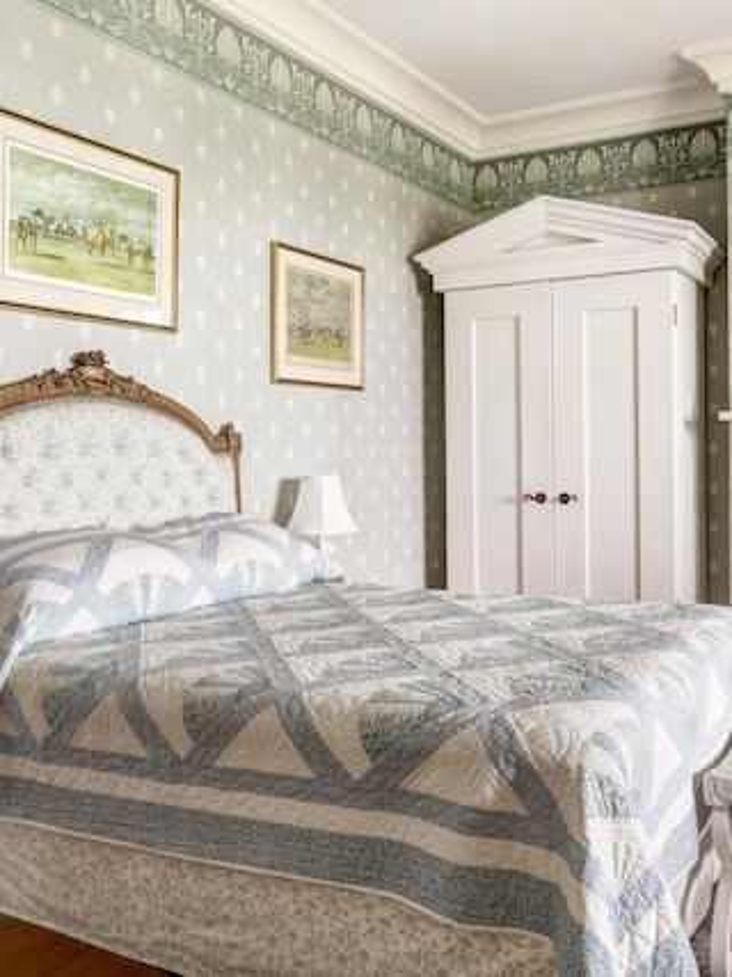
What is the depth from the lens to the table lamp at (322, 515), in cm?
387.1
